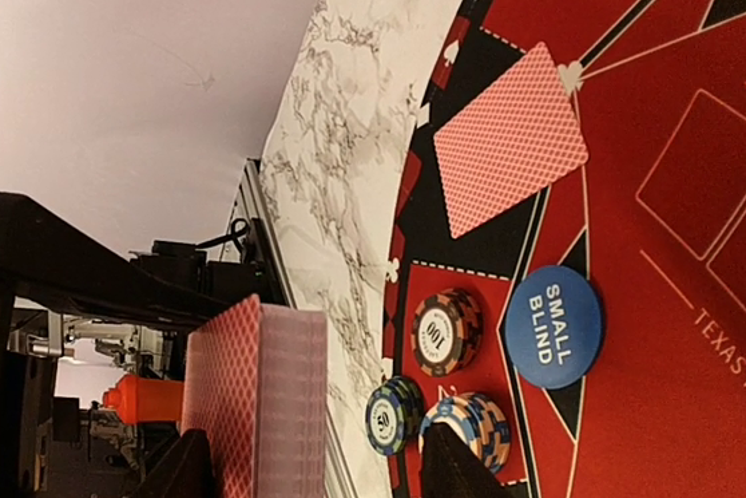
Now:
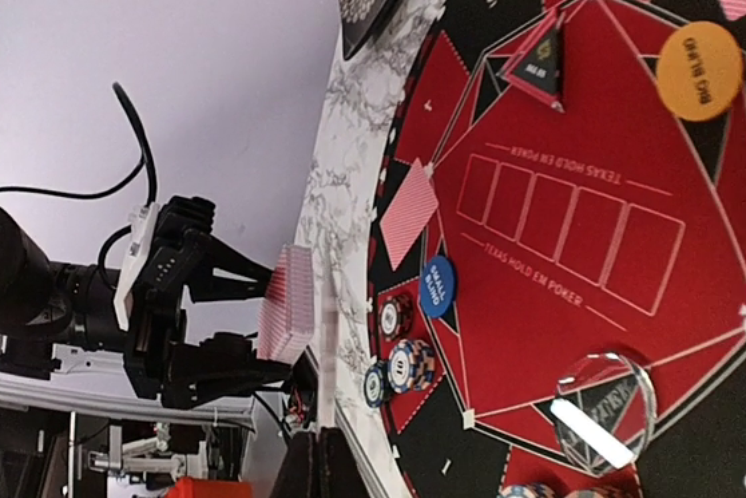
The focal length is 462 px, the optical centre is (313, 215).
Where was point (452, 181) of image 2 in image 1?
[633, 125]
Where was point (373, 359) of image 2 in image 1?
[387, 364]
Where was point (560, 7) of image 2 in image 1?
out of view
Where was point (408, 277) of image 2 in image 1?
[485, 270]
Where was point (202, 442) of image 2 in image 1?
hidden
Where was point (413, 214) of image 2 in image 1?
[519, 153]
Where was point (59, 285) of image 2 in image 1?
out of view
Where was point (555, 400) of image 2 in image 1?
out of view
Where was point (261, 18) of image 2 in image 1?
out of view
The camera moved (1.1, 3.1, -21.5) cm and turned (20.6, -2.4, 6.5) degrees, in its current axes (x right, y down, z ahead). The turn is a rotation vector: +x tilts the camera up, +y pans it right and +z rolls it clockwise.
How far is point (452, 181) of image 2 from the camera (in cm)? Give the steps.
Same point in image 1: (633, 125)
Lens distortion: too large to triangulate
Depth by eye ≈ 35.4 cm
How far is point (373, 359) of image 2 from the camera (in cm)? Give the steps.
Same point in image 1: (387, 364)
Lens distortion: small
Without the rotation = (387, 364) rotated by (-20.6, 2.4, -6.5) degrees = (456, 571)
Shift in y = 571 − 359 = 212 px
Pixels from centre = 571 − 215 = 356 px
Depth = (focal length × move down − pixels from centre × move ahead) / shift = (462 × 3.1 − 356 × (-21.5)) / 212 = (1432.2 − (-7654)) / 212 = 9086.2 / 212 = 42.9 cm
